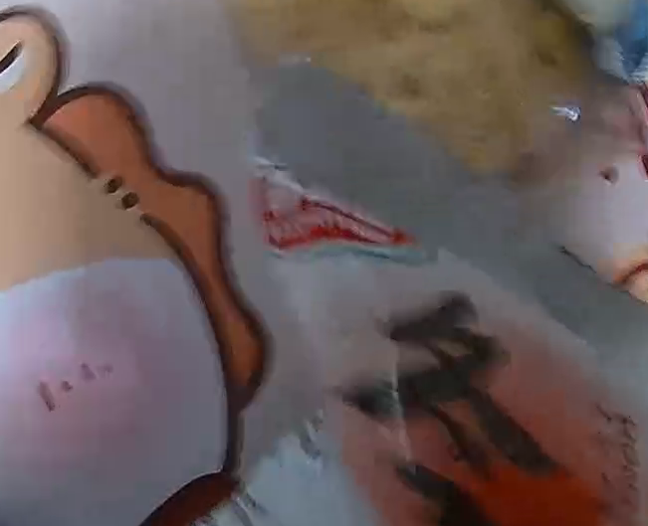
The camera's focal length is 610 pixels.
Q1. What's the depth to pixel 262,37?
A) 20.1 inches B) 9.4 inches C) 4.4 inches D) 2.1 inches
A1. C)

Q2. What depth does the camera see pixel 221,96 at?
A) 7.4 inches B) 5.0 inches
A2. B)

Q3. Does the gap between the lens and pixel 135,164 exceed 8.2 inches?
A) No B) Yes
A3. A)

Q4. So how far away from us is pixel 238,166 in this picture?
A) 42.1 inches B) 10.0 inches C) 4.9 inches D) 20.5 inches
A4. C)

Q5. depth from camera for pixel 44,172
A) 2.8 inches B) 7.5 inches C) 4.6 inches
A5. C)

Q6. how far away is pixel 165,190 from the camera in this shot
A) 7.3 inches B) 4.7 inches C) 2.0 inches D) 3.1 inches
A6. B)

